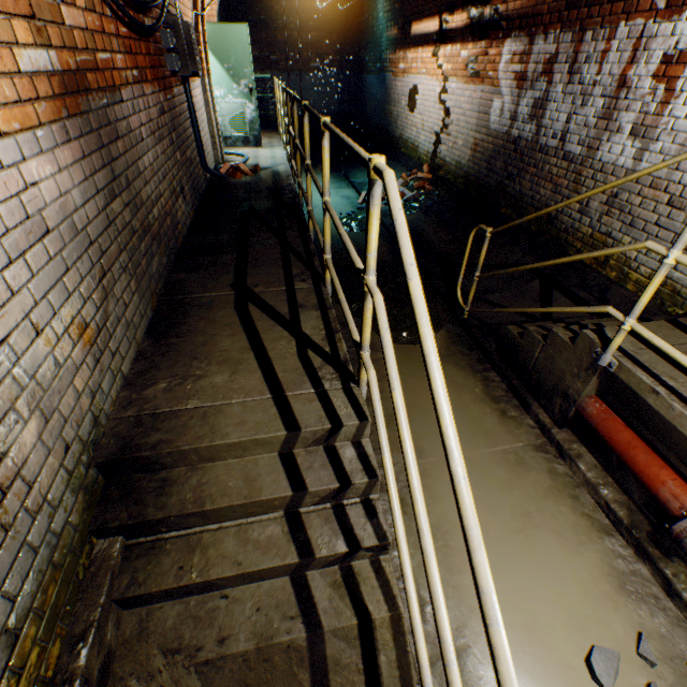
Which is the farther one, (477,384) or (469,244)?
(469,244)

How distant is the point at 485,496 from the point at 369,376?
1.57 m

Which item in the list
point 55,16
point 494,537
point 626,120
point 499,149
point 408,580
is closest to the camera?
point 408,580

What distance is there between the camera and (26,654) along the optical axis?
3.90ft

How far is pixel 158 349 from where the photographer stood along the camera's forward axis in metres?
2.34

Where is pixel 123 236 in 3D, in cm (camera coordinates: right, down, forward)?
(-146, -71, 229)

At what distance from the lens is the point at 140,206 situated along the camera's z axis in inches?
103

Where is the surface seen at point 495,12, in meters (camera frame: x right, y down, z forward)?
(2.18, -4.74, 4.92)

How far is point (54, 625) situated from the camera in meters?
1.33

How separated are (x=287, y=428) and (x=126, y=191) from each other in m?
2.02

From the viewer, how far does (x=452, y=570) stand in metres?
2.21

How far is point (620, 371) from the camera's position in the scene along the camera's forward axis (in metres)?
2.33

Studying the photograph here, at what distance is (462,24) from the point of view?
5832 mm

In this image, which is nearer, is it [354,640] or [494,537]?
[354,640]

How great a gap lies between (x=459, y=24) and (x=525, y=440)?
697cm

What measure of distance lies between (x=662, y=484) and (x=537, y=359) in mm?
1219

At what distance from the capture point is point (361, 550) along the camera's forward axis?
68.0 inches

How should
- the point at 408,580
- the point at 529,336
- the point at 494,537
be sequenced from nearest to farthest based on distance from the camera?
1. the point at 408,580
2. the point at 494,537
3. the point at 529,336

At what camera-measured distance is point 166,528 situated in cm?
172

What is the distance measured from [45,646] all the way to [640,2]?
6008 millimetres

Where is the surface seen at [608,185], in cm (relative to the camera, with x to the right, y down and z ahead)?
(171, -102, 222)

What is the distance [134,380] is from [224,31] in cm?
788

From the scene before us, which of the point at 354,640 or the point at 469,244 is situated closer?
the point at 354,640
